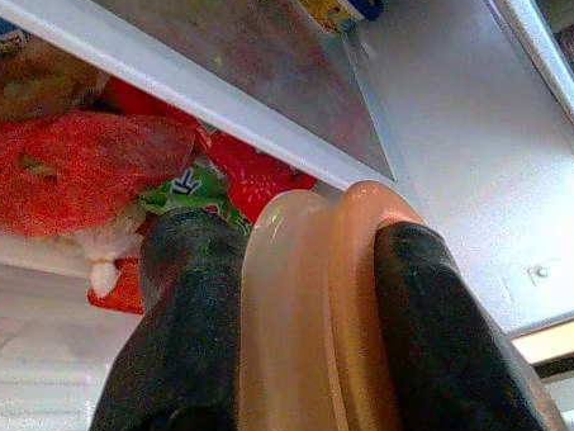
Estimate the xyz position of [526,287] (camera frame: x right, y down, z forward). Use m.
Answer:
(0.192, 0.057, 0.416)

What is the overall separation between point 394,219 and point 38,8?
0.15m

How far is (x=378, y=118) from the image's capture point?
0.50m

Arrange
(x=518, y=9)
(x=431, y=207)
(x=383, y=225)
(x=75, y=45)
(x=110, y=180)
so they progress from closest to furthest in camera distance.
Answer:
(x=383, y=225)
(x=75, y=45)
(x=518, y=9)
(x=110, y=180)
(x=431, y=207)

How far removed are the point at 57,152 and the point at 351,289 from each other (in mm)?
331

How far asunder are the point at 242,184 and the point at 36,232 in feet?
0.51

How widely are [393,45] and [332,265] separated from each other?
0.49m

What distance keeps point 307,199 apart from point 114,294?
370 millimetres

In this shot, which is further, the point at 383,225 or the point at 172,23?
the point at 172,23

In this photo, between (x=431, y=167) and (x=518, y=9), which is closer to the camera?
(x=518, y=9)

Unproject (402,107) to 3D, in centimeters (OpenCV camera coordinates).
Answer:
(11.2, -10.6, 50.2)

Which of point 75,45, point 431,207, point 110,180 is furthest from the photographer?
point 431,207

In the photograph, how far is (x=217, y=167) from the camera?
1.301ft

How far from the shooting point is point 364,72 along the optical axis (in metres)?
0.54

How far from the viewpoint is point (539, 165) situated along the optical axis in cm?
41.6

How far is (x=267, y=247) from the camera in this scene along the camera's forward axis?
87mm

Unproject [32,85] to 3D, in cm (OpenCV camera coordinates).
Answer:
(-17.9, -9.1, 35.4)

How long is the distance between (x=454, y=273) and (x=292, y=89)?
33.1 cm

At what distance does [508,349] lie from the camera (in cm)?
6.3

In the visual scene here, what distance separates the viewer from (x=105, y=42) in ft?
0.66

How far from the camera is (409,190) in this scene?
470 mm

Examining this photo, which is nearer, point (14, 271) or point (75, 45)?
point (75, 45)

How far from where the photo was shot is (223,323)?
0.216 ft
